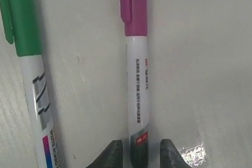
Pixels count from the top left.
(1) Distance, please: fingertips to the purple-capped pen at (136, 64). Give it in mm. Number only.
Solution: 41
